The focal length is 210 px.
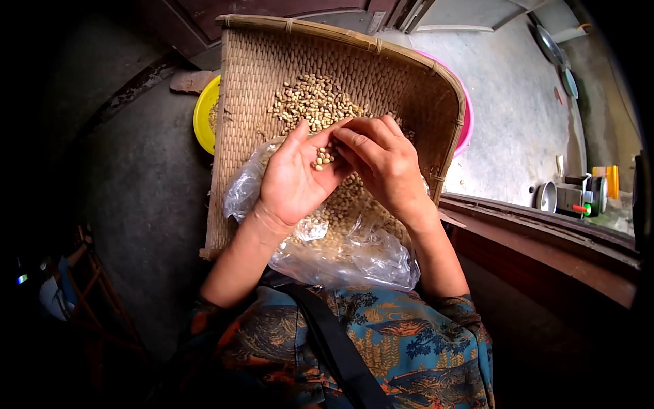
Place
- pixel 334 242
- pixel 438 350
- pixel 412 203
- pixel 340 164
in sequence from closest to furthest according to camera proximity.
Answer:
pixel 438 350 → pixel 412 203 → pixel 340 164 → pixel 334 242

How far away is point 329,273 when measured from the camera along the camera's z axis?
11.43 inches

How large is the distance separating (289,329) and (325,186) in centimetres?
17.1

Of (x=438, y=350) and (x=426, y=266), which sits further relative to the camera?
(x=426, y=266)

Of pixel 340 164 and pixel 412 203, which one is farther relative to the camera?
pixel 340 164

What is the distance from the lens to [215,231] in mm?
360

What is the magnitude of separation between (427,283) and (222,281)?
0.309 meters

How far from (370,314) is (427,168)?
259 mm

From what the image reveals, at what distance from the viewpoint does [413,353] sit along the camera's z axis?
157mm

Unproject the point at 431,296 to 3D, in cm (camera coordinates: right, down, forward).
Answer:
(17.0, 15.4, 29.5)

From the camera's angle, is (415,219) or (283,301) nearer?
(283,301)

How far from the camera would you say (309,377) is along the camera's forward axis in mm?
135

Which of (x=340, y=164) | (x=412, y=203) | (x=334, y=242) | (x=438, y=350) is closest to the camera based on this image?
(x=438, y=350)

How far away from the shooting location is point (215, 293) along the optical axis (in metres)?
0.253

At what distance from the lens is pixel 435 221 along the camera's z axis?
0.824 ft

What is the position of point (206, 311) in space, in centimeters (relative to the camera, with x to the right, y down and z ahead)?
(-17.7, 15.5, 23.6)

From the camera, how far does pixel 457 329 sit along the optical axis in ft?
0.560

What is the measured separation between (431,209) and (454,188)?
875mm

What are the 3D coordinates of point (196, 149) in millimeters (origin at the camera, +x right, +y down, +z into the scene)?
(-595, -245, 783)

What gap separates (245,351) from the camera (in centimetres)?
15.3

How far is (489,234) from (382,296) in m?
0.321

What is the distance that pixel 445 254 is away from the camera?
0.262 m

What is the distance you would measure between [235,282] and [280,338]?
0.118m
